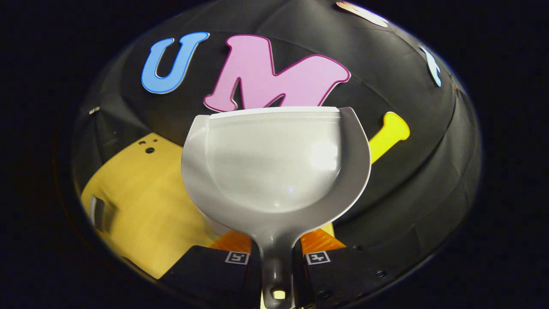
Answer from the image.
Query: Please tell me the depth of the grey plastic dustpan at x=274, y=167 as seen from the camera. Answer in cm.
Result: about 15.2 cm
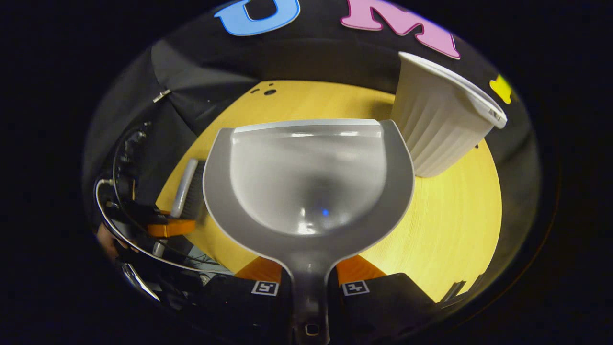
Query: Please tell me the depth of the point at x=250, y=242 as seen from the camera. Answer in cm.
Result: about 10.2 cm
